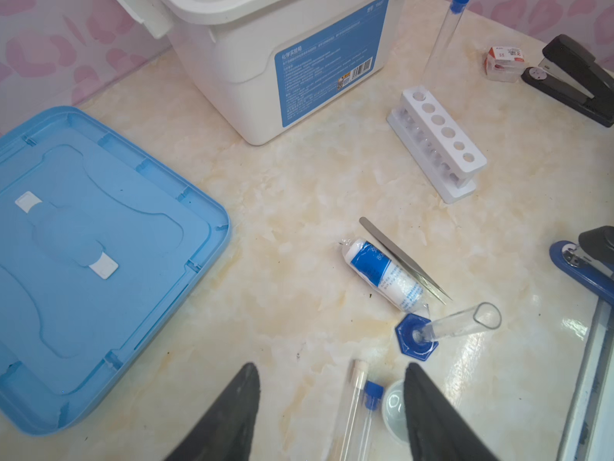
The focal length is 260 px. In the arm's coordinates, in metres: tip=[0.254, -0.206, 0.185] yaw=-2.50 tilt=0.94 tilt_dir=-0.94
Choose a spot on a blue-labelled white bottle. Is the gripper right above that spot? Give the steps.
Blue-labelled white bottle: at (391, 280)
Going straight down, the gripper lands at: (322, 374)
Offset right in the picture ≈ 0.069 m
Offset up in the picture ≈ 0.078 m
Picture right, in the arm's axes = (cos(yaw), sin(yaw)) = (cos(-2.50), sin(-2.50)) = (-0.801, -0.598)
Picture up, in the arm's axes = (-sin(yaw), cos(yaw)) = (0.598, -0.801)
Move = offset right * picture right + offset up * picture up = 0.069 * (-0.801, -0.598) + 0.078 * (0.598, -0.801) = (-0.009, -0.104) m
Target = tip + move = (0.254, -0.206) + (-0.009, -0.104) = (0.245, -0.310) m
Length of the move = sqrt((-0.009)^2 + (-0.104)^2) = 0.104 m
Lined up (within 0.02 m)? 0.104 >= 0.02, so no
